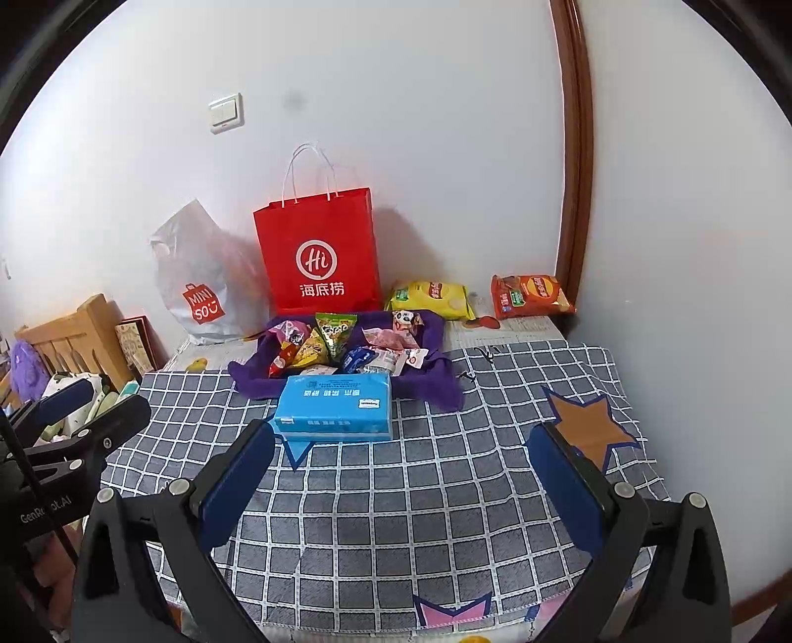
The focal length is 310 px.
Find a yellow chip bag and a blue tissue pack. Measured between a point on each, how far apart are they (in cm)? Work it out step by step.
Yellow chip bag: pixel (446, 300), depth ≈ 64.8 cm
Blue tissue pack: pixel (317, 407), depth ≈ 38.4 cm
Gap across the image ≈ 26.8 cm
Depth gap = 64.8 - 38.4 = 26.4 cm
Total distance = √(gap across the image² + depth gap²) = √(26.8² + 26.4²) = 37.6 cm
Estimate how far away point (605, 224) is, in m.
0.527
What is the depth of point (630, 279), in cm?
47.0
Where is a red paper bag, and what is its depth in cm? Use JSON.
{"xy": [317, 242], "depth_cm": 54.7}
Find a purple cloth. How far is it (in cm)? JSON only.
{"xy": [435, 385], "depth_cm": 44.9}
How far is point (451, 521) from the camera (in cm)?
29.6
